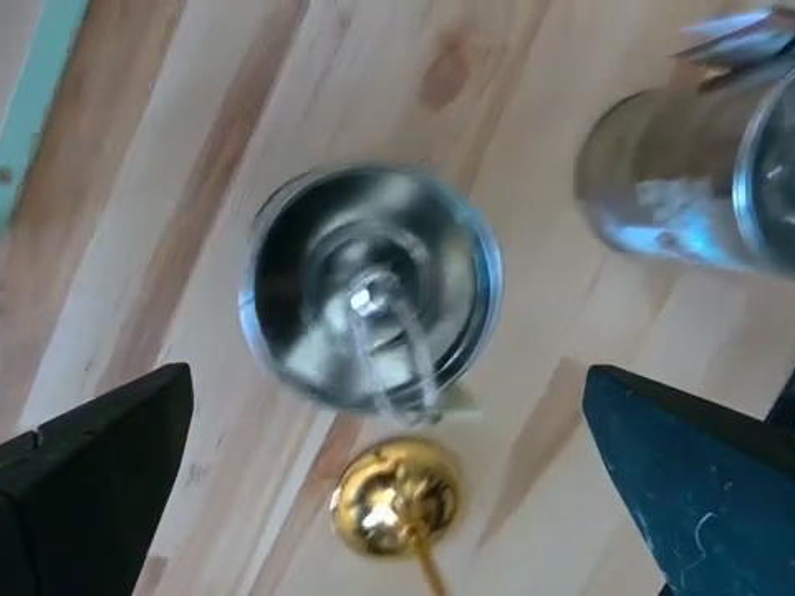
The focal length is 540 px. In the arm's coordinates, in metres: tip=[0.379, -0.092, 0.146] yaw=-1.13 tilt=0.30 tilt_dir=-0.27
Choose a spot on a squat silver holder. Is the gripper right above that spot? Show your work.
Squat silver holder: at (368, 307)
Going straight down, the gripper lands at: (339, 345)
Error right in the image ≈ 0.009 m
Error up in the image ≈ 0.011 m
Image right, in the arm's axes = (cos(yaw), sin(yaw)) = (cos(-1.13), sin(-1.13)) = (0.427, -0.904)
Image up, in the arm's axes = (-sin(yaw), cos(yaw)) = (0.904, 0.427)
Move = error right * image right + error up * image up = 0.009 * (0.427, -0.904) + 0.011 * (0.904, 0.427) = (0.014, -0.003) m
Target = tip + move = (0.379, -0.092) + (0.014, -0.003) = (0.393, -0.095) m
Length of the move = sqrt(0.014^2 + (-0.003)^2) = 0.014 m
Lined up (within 0.02 m)? 0.014 < 0.02, so yes
